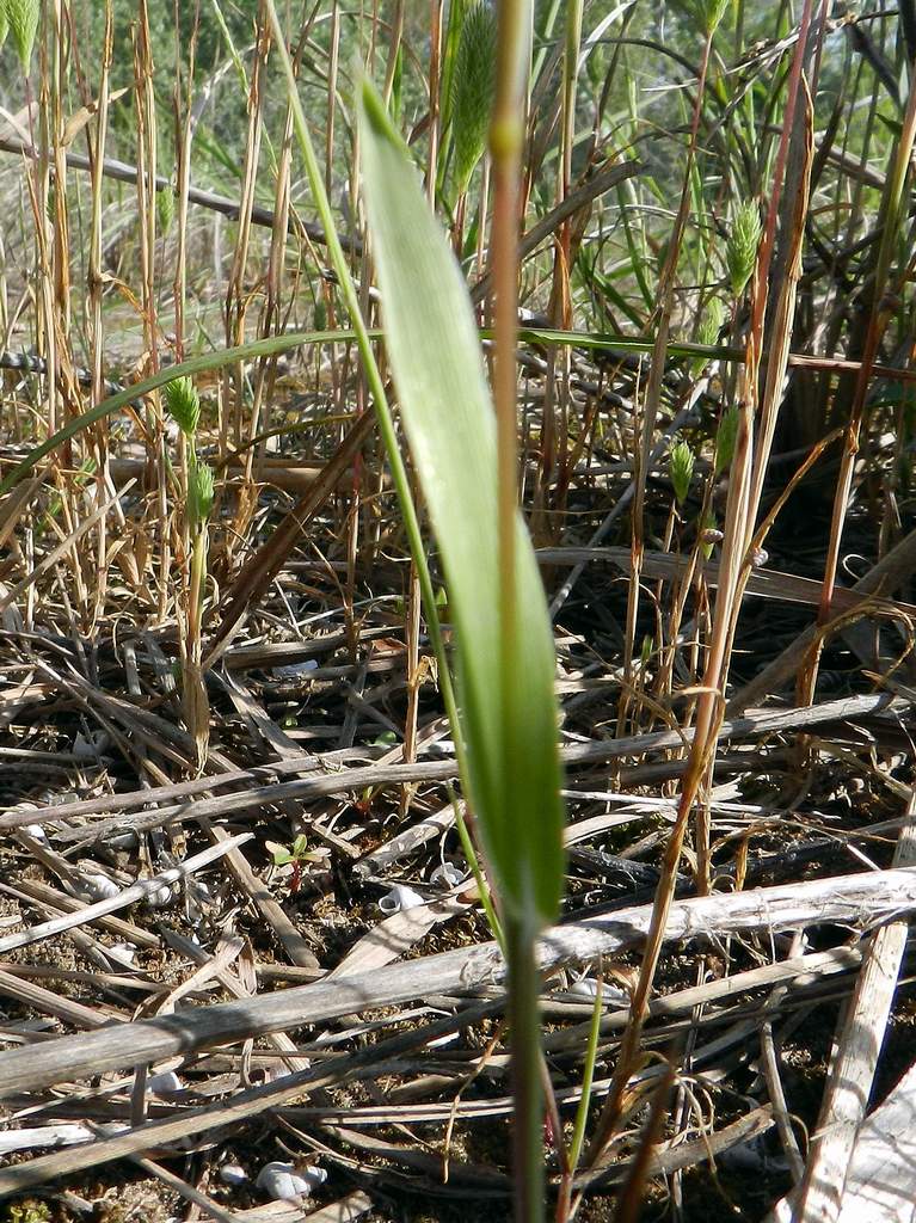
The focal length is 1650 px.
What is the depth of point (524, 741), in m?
0.17
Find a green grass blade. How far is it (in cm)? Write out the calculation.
Pixel: (471, 529)
Edges: (367, 84), (545, 921)
Apparent size = √((545 - 367)² + (921 - 84)²) = 856 px
Real size ≈ 8.5 cm
Depth = focal length × real size / apparent size = 1650 × 8.5 / 856 = 16.4 cm
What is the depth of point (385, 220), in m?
0.16
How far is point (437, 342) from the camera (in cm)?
16.4
